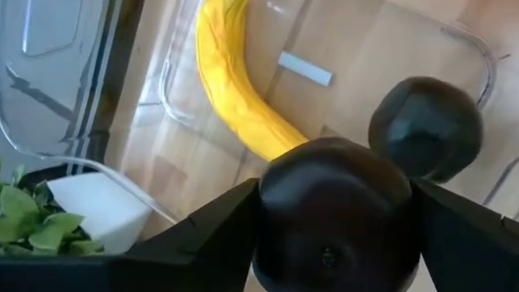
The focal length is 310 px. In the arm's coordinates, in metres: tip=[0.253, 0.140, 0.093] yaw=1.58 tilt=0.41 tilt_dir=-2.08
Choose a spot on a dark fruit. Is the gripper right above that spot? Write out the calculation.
Dark fruit: at (332, 219)
Where the gripper would land: (335, 188)
Offset right in the image ≈ 0.006 m
Offset up in the image ≈ 0.000 m
Image right, in the arm's axes = (cos(yaw), sin(yaw)) = (cos(1.58), sin(1.58)) = (-0.009, 1.000)
Image up, in the arm's axes = (-sin(yaw), cos(yaw)) = (-1.000, -0.009)
Move = offset right × image right + offset up × image up = 0.006 × (-0.009, 1.000) + 0.000 × (-1.000, -0.009) = (0.000, 0.006) m
Goal = tip + move = (0.253, 0.140) + (0.000, 0.006) = (0.253, 0.146) m
Distance to move = √(0.000² + 0.006²) = 0.006 m
Lined up (within 0.02 m)? 0.006 < 0.02, so yes
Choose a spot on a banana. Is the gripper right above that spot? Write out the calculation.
Banana: at (232, 73)
Where the gripper would land: (335, 188)
Offset right in the image ≈ -0.090 m
Offset up in the image ≈ 0.045 m
Image right, in the arm's axes = (cos(yaw), sin(yaw)) = (cos(1.58), sin(1.58)) = (-0.009, 1.000)
Image up, in the arm's axes = (-sin(yaw), cos(yaw)) = (-1.000, -0.009)
Move = offset right × image right + offset up × image up = -0.090 × (-0.009, 1.000) + 0.045 × (-1.000, -0.009) = (-0.044, -0.090) m
Goal = tip + move = (0.253, 0.140) + (-0.044, -0.090) = (0.209, 0.050) m
Distance to move = √((-0.044)² + (-0.090)²) = 0.100 m
Lined up (within 0.02 m)? 0.100 ≥ 0.02, so no
